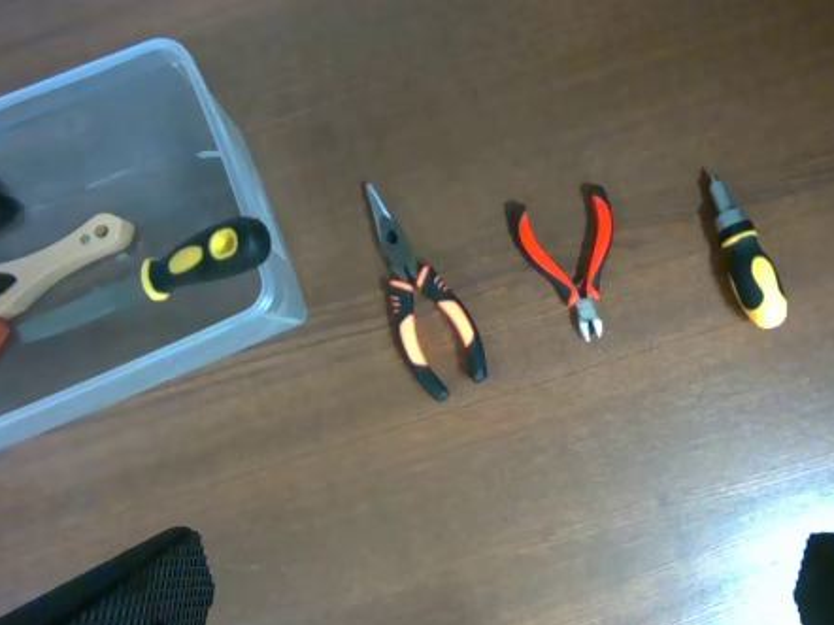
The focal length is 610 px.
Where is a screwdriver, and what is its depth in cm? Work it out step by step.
Position in the image: (757, 286)
Opposite edges: (709, 187), (775, 325)
Size in pixels = sqrt((775 - 709)**2 + (325 - 187)**2) = 153 px
Actual size ~ 11.1 cm
Depth = focal length * actual size / size in pixels = 610 * 11.1 / 153 = 44.3 cm
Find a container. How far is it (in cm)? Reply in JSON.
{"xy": [112, 140], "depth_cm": 43.1}
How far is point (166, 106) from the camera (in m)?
0.41
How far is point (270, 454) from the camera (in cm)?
43.7
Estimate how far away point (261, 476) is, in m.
0.43
